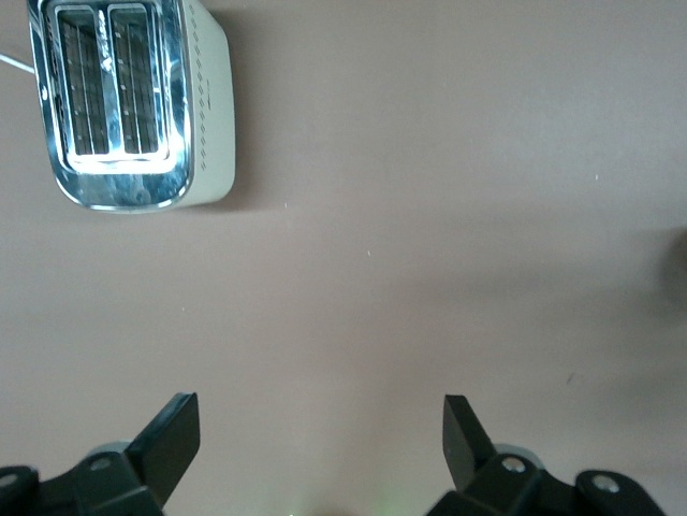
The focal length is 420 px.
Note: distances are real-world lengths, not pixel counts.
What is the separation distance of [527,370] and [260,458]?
45.3 cm

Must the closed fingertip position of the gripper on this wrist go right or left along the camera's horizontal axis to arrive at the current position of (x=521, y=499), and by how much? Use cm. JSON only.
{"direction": "right", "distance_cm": 5.0}

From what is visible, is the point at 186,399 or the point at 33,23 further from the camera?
the point at 33,23

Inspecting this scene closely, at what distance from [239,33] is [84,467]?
1.937 ft

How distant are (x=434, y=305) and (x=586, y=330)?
0.236 m

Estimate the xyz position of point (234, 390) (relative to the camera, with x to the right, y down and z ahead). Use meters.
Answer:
(-0.179, 0.204, 0.662)

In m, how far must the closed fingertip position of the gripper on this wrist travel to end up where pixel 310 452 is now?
0.573

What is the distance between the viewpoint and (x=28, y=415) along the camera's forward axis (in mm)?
679

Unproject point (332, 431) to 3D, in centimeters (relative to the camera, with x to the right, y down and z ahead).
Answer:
(-2.4, 27.3, 67.1)

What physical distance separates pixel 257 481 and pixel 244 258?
0.377 metres

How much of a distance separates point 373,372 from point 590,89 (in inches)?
20.10

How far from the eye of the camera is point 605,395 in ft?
2.123

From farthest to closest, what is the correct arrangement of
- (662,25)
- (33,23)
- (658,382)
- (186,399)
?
(658,382), (662,25), (33,23), (186,399)

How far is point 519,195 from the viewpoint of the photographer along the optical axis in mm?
595

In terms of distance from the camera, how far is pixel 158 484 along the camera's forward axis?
124 millimetres

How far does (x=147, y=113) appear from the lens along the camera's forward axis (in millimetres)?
450

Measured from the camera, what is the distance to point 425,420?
66.3 cm

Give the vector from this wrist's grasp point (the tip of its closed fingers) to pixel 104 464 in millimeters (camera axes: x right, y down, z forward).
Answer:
(-51, -11, -59)

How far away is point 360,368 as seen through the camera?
650mm

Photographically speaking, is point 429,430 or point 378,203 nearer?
point 378,203

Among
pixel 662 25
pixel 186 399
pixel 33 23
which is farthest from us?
pixel 662 25

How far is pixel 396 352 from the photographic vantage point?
643 mm

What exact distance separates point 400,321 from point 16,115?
0.632 meters

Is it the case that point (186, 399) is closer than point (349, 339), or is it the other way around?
point (186, 399)

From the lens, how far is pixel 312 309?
634 mm

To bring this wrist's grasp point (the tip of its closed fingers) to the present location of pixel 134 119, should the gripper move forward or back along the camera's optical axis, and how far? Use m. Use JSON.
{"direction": "forward", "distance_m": 0.273}

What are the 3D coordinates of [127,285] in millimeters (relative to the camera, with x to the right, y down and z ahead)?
(-337, 35, 635)
